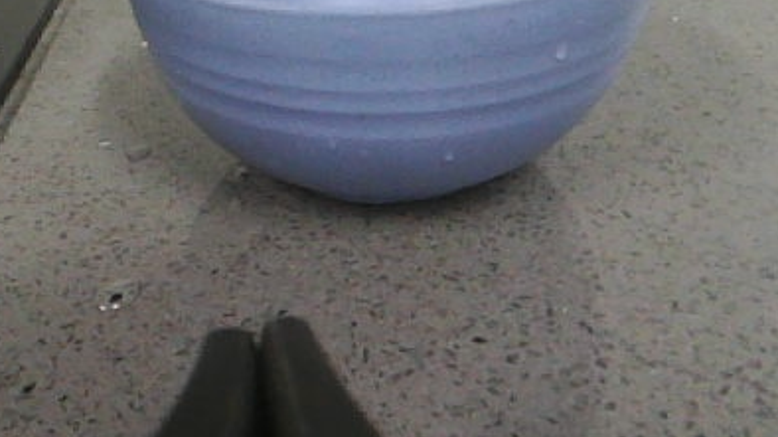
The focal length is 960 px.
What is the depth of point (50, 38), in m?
0.40
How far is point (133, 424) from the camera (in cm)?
20.3
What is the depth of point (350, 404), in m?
0.09
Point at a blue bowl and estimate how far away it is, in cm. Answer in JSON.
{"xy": [395, 24], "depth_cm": 20.2}
